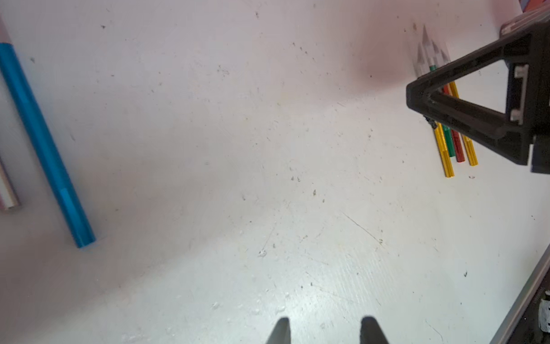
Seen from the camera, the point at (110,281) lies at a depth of 6.6 inches.
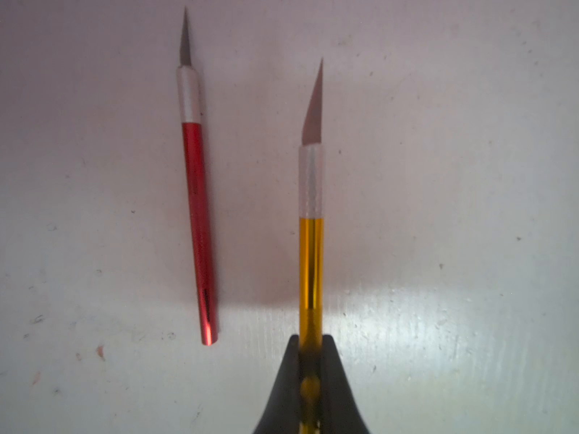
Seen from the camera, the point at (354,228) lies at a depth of 4.2 inches.
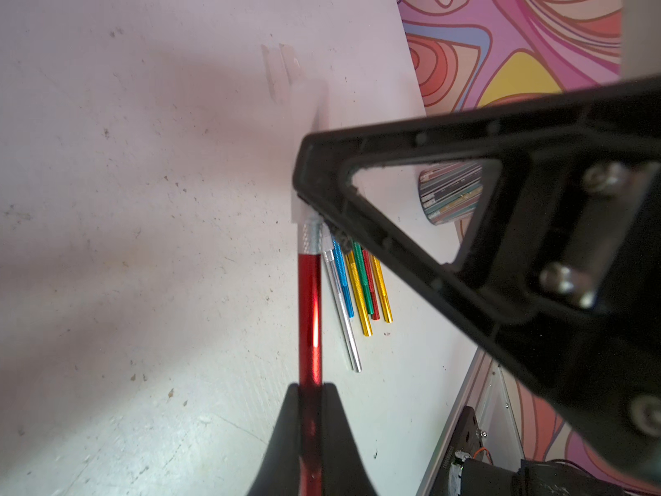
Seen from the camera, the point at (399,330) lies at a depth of 12.5 inches.
